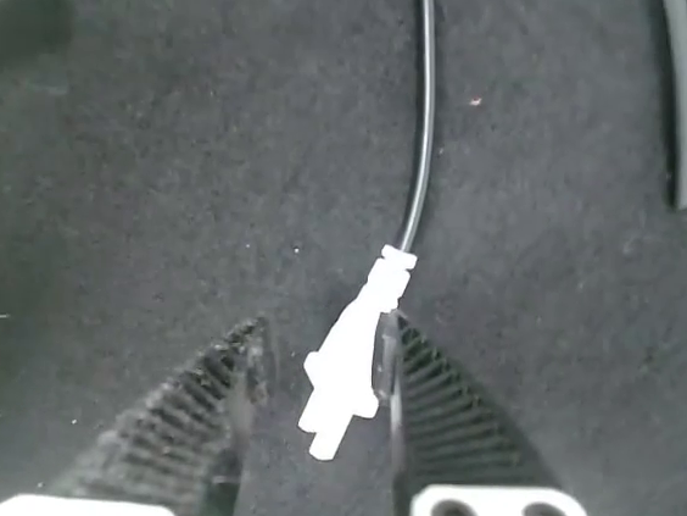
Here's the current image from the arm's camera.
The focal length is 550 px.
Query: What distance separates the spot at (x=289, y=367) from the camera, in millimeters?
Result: Estimated at 144 mm.
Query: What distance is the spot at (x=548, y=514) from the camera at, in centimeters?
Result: Roughly 7.8 cm.
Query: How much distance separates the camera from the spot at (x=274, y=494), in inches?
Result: Looks like 6.1 in.
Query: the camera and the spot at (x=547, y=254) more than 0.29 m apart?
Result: No.
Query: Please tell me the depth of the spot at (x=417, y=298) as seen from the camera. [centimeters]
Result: 14.0 cm, roughly.
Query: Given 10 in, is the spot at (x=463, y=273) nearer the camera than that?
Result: Yes.
